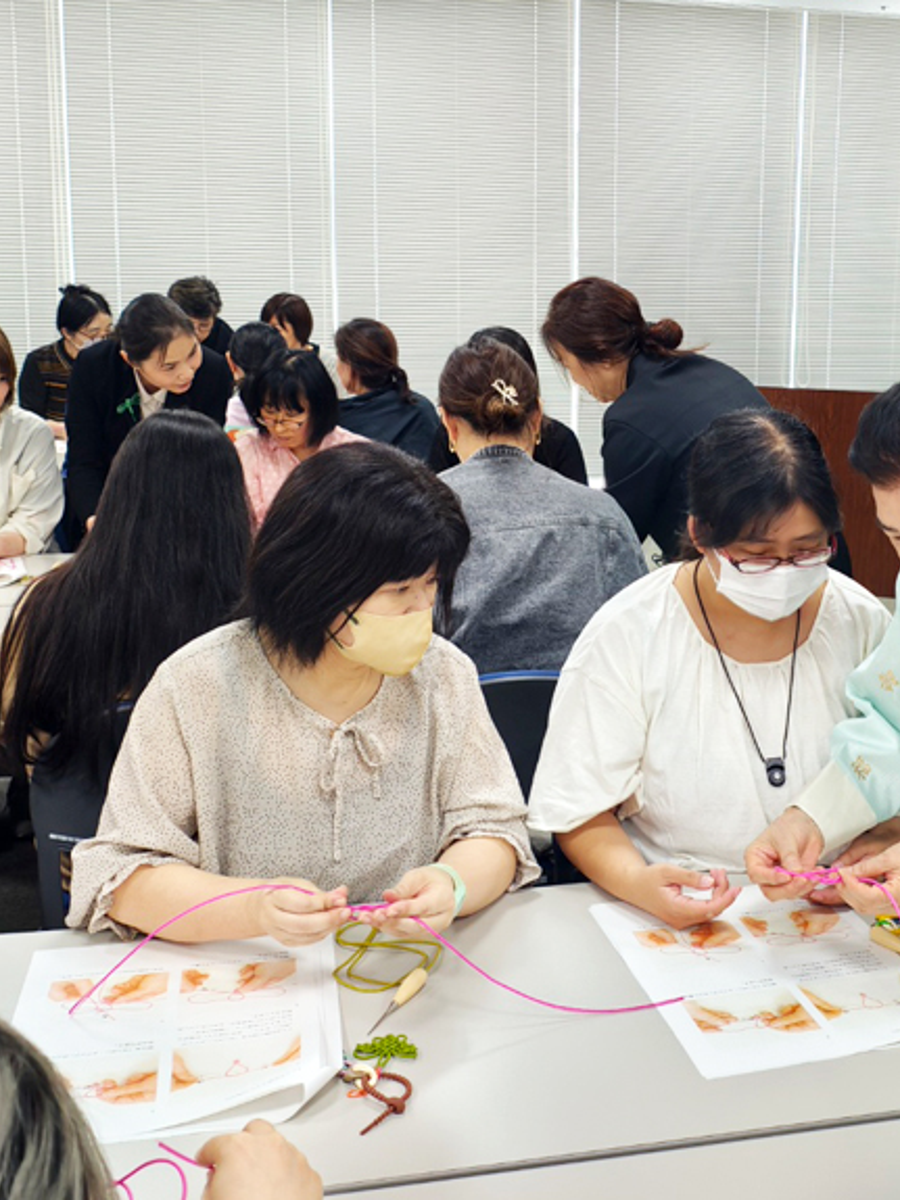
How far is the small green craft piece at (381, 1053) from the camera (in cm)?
140.0
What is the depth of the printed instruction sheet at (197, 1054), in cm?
145.5
